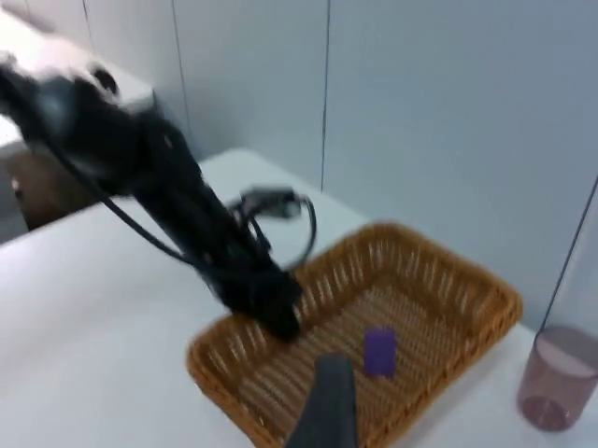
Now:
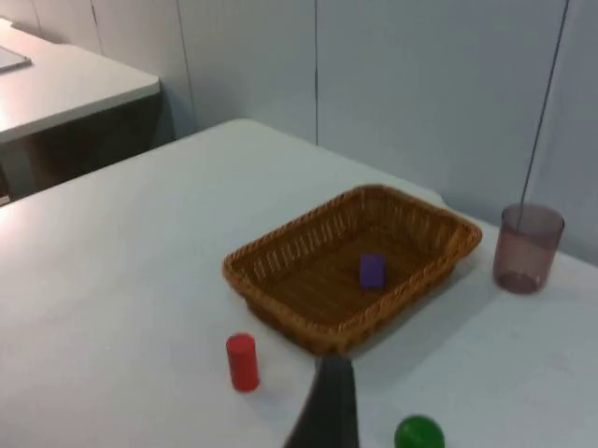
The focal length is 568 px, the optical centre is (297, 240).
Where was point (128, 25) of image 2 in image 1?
[120, 26]
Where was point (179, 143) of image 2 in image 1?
hidden
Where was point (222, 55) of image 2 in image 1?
[221, 76]
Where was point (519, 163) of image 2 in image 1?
[552, 256]
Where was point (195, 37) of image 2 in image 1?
[192, 52]
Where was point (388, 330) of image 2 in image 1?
out of view
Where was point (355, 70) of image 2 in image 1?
[369, 120]
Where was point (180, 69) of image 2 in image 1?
[175, 82]
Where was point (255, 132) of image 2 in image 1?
[253, 166]
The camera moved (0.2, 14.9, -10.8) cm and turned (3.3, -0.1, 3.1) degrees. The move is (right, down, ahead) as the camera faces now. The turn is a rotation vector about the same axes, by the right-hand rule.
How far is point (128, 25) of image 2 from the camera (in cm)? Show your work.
Match in image 1: (120, 26)
Lens distortion: small
Corrected for the turn = (120, 26) rotated by (-3.3, 0.1, -3.1) degrees = (114, 72)
Shift in y = 72 - 25 = 47 px
Pixels from centre = 72 - 240 = -168 px
Depth = (focal length * move down - pixels from centre * move ahead) / shift = (568 * 14.9 - (-168) * (-10.8)) / 47 = (8463.2 - 1814.4) / 47 = 6648.8 / 47 = 141.5 cm
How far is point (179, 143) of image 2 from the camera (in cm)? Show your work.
Match in image 1: hidden, so can't triangulate
Estimated depth ~ 110.5 cm
